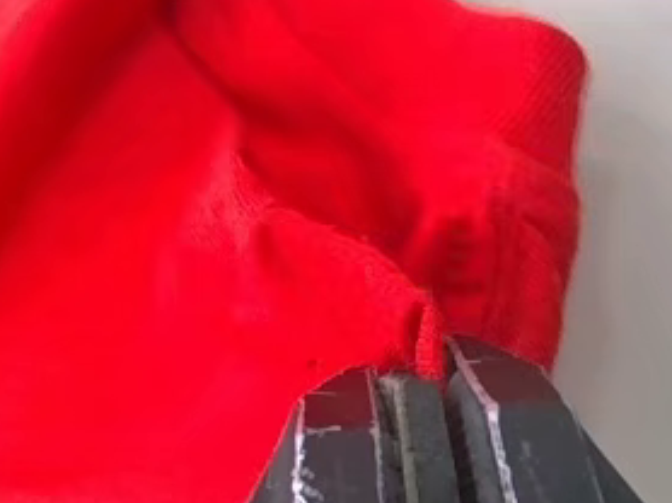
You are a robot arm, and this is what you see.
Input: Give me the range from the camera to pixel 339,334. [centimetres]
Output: Looks like 10.9 cm.
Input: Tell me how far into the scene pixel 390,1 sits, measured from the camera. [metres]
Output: Somewhere near 0.144 m.
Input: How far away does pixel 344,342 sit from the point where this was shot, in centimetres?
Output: The camera is 10.8 cm from pixel 344,342.
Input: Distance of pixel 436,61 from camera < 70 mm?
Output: No
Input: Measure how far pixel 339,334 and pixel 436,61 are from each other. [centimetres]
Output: Best guess: 4.6 cm.
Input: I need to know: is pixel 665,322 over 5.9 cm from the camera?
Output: Yes
